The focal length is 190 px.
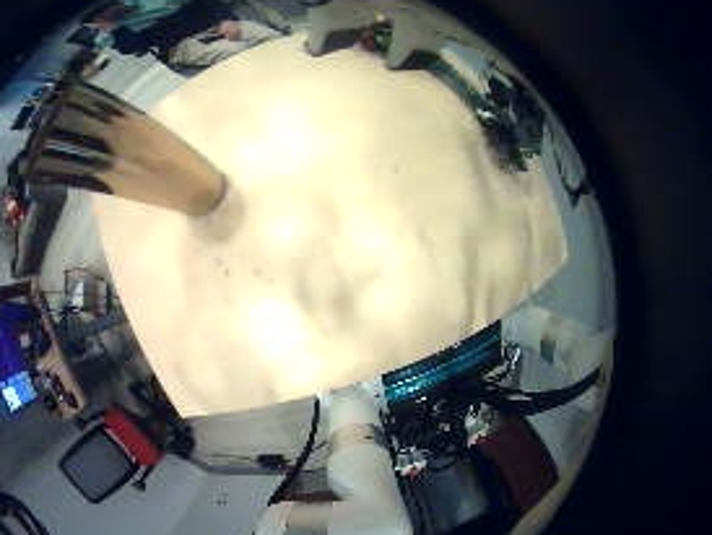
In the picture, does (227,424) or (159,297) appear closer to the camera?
(159,297)

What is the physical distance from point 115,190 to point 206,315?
0.254 meters

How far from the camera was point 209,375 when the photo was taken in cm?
26.1

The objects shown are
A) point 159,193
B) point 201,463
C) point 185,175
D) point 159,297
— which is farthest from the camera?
point 201,463

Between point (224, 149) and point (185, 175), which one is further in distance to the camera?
point (224, 149)

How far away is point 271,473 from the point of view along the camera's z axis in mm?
922

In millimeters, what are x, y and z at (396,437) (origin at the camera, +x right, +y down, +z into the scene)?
(147, 396, 397)

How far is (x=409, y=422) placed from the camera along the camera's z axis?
406 mm

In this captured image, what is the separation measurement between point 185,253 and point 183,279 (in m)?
0.050

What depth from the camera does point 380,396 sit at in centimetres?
37.2

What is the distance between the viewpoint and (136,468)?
0.677 ft

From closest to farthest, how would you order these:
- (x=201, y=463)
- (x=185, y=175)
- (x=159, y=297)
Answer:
(x=185, y=175)
(x=159, y=297)
(x=201, y=463)

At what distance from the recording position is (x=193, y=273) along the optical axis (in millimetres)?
259

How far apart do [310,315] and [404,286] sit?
158 mm

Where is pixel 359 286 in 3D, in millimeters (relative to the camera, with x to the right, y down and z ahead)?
(6, 30, 320)

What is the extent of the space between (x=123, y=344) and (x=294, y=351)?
5.766 feet

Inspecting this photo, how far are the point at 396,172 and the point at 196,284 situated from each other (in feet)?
1.298

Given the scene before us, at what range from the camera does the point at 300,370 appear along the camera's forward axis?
0.301m

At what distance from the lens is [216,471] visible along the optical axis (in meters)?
0.784

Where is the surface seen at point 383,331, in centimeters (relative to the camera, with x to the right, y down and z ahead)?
(4.9, 10.2, 33.0)

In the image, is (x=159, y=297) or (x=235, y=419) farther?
(x=235, y=419)

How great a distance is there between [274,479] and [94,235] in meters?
2.642

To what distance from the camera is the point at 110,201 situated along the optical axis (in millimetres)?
203
